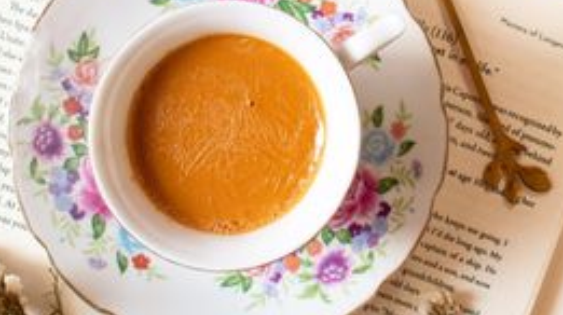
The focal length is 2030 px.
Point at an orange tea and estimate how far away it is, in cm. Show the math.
Pixel: (225, 132)
Edges: (165, 212), (285, 52)
Size in pixels = √((285 - 165)² + (212 - 52)²) = 200 px
Actual size ≈ 6.7 cm
Depth = focal length × actual size / size in pixels = 2030 × 6.7 / 200 = 68.0 cm
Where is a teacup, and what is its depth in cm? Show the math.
Pixel: (154, 74)
Edges: (104, 197), (404, 26)
Size in pixels = √((404 - 104)² + (197 - 26)²) = 345 px
Actual size ≈ 11.4 cm
Depth = focal length × actual size / size in pixels = 2030 × 11.4 / 345 = 67.1 cm
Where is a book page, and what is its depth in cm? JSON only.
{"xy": [471, 221], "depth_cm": 74.1}
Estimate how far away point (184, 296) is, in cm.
70.6
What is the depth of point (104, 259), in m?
0.705
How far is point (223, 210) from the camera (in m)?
0.685
